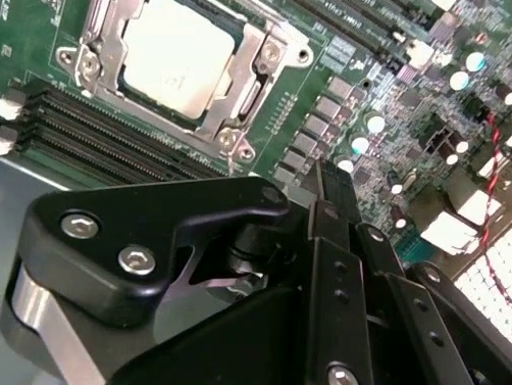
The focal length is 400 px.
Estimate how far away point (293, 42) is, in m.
0.18
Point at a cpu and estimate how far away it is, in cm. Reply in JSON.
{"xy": [174, 54], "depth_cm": 17.5}
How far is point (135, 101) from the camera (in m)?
0.19
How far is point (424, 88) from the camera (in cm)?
18.7
